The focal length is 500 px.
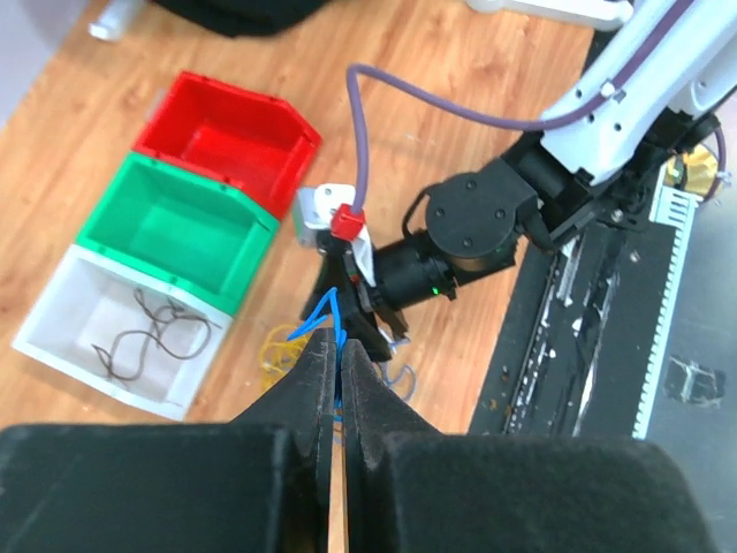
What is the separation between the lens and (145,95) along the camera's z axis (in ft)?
2.174

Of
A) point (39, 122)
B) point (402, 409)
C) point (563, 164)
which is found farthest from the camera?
point (39, 122)

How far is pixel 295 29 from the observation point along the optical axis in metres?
0.695

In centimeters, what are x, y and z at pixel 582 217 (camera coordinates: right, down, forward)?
(16.0, -4.5, 38.4)

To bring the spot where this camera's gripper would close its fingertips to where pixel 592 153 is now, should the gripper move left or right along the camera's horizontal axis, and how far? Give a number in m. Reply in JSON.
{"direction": "right", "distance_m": 0.161}

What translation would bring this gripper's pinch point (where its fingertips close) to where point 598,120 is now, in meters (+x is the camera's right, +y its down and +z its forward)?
(0.160, -0.123, 0.187)

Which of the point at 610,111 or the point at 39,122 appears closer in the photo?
the point at 610,111

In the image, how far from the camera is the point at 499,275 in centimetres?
57.6

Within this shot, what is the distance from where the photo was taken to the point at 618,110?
32.6cm

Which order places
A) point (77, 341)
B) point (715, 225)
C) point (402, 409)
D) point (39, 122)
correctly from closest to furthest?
1. point (402, 409)
2. point (77, 341)
3. point (715, 225)
4. point (39, 122)

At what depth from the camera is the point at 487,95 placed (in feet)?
2.152

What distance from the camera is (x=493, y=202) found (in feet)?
1.079

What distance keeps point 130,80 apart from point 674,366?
0.762 meters

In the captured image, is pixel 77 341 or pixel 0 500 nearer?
pixel 0 500

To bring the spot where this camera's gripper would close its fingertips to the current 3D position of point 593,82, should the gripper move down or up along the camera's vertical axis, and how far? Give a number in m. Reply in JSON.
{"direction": "up", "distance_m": 0.146}

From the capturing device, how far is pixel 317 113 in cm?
64.9

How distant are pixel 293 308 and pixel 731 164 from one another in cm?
55.4

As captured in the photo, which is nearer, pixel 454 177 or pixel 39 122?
pixel 454 177

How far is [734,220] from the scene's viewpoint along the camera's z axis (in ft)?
1.954

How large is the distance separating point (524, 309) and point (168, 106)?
0.470 metres

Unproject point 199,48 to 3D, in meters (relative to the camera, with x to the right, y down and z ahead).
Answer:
(-0.238, -0.320, 0.686)

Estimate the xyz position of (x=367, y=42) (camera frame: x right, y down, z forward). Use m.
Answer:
(-0.002, -0.323, 0.687)

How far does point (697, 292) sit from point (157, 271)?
0.584m

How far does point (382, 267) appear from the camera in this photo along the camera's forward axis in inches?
15.84

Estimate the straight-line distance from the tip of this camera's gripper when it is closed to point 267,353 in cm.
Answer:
42.0

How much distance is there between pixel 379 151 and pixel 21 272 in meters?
0.467

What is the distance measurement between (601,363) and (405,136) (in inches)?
13.79
